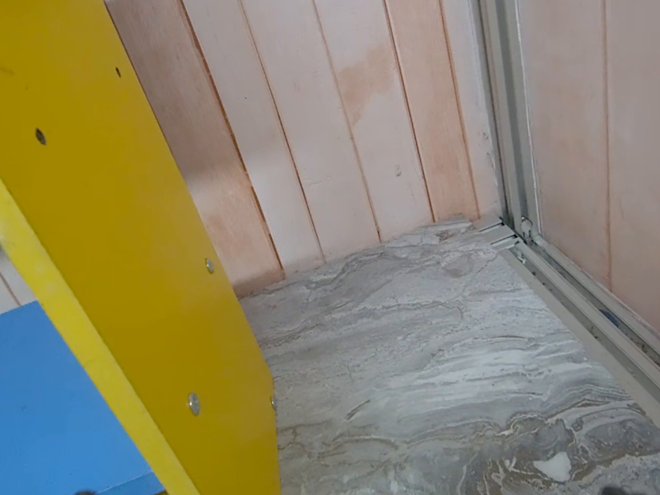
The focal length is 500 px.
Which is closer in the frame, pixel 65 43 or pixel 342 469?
pixel 65 43

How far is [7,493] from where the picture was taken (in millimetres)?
244

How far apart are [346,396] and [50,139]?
0.298 m

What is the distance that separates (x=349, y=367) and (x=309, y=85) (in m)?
0.264

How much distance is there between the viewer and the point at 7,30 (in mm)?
193

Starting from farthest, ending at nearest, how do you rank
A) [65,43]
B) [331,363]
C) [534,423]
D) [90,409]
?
[331,363]
[534,423]
[90,409]
[65,43]

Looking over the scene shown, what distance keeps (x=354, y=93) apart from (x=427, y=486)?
1.154ft

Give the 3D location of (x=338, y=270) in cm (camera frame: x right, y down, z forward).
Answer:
(1.1, 2.5, 58.6)

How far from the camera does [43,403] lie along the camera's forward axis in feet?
0.962

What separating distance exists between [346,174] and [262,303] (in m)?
0.168

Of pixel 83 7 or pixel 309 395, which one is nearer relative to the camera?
pixel 83 7

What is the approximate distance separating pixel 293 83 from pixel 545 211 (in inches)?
12.06

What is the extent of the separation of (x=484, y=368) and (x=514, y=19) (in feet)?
1.034

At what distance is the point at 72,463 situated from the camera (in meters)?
0.246

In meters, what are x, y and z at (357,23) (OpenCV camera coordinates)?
(0.028, -0.207, 0.489)

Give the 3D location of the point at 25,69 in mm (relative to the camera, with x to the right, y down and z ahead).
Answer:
(-116, -64, 197)

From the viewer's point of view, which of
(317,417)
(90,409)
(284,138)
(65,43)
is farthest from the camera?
(284,138)

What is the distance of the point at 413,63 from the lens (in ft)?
1.672

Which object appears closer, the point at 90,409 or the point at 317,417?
the point at 90,409

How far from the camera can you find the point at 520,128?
0.526m

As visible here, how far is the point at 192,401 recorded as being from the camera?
10.08 inches

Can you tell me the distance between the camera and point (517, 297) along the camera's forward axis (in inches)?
17.80

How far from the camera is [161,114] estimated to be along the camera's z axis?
50.8 centimetres
